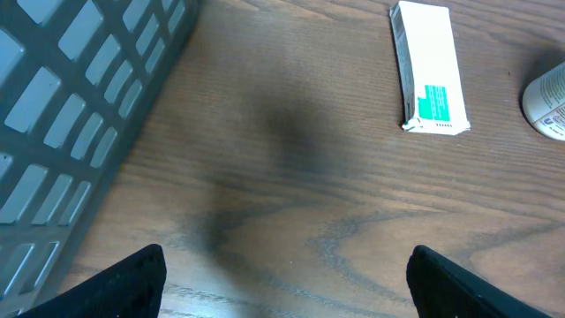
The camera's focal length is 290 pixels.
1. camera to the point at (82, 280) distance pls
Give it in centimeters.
About 19.5 centimeters from the camera.
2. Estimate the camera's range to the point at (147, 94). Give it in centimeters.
The camera is 21.1 centimeters from the point at (147, 94).
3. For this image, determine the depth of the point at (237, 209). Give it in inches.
It's about 8.7 inches away.
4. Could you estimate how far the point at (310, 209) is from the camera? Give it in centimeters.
I'd estimate 22.7 centimeters.
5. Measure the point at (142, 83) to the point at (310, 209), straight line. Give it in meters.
They're about 0.151 meters apart.
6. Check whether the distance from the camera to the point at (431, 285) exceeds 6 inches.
No
